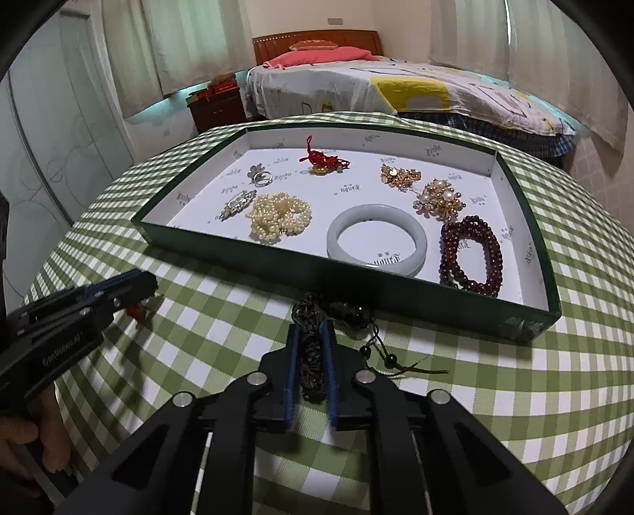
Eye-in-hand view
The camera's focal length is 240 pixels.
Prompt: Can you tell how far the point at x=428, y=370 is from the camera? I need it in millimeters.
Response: About 108 mm from the camera.

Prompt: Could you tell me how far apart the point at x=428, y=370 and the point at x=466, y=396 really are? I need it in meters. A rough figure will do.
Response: Just about 0.03 m.

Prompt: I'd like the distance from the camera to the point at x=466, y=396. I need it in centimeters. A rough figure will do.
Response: It's 9 cm away.

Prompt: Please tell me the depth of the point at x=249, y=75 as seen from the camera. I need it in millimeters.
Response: I'd say 1599 mm.

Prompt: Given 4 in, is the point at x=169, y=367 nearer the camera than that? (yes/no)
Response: No.

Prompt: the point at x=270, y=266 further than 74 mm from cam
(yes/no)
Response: Yes.

